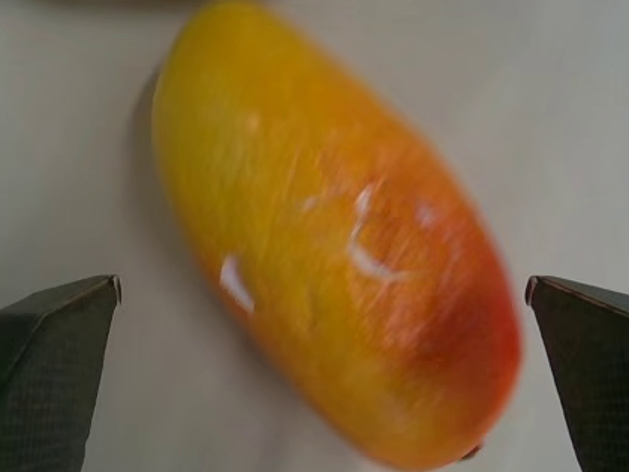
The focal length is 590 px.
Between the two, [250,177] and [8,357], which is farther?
[250,177]

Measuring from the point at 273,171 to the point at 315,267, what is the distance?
19 millimetres

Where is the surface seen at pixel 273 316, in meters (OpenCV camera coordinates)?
(-0.008, 0.015, 0.112)

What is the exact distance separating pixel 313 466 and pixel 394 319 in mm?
53

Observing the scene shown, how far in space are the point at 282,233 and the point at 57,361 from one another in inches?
1.87

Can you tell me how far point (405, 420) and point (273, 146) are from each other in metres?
0.057

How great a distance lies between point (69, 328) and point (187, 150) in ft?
0.159

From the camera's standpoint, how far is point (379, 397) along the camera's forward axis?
0.359ft

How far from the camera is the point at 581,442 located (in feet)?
0.285

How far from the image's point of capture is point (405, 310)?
109 mm

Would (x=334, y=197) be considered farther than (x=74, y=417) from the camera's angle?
Yes

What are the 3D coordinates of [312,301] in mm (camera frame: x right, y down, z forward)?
(0, 12, 109)

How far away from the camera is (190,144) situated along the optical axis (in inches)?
4.56

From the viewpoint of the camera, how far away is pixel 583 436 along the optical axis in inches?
3.40

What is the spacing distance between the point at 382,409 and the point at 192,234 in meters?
0.050

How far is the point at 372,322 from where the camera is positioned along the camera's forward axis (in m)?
0.108

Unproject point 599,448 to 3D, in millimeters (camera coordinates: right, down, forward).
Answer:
(39, 29, 82)

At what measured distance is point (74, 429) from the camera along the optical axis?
0.259ft

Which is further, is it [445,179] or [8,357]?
[445,179]

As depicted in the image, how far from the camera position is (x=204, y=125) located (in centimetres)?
11.5

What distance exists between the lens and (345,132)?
0.379 feet
